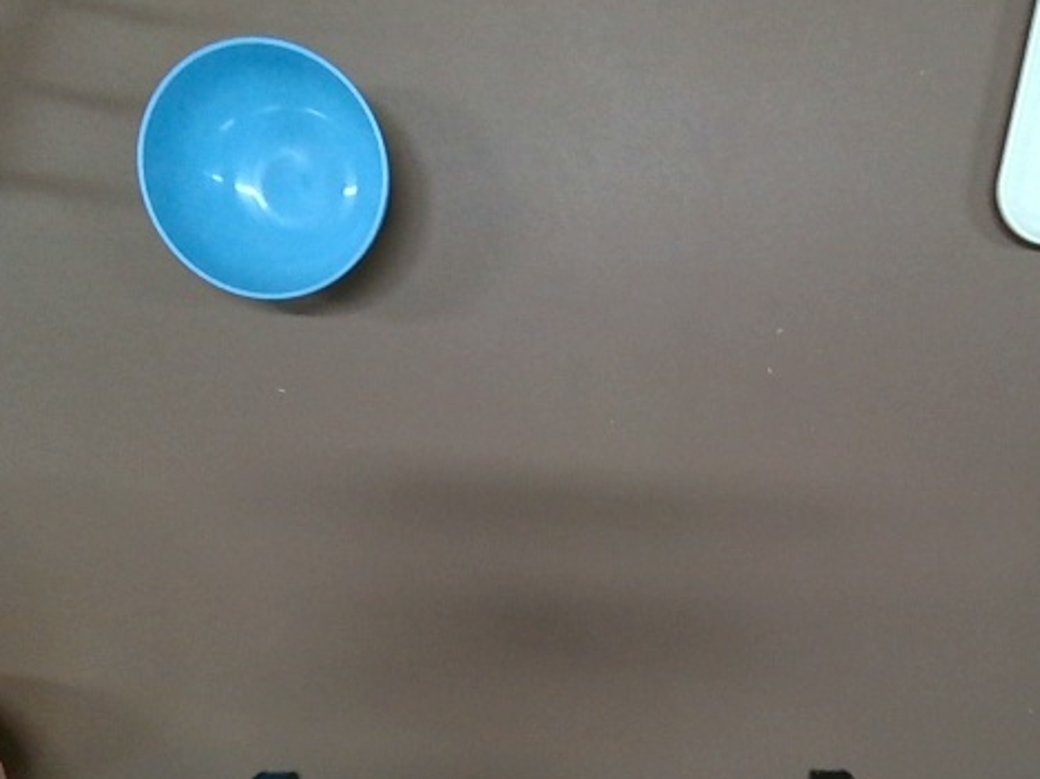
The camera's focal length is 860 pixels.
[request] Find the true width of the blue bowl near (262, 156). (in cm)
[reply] 13.1cm
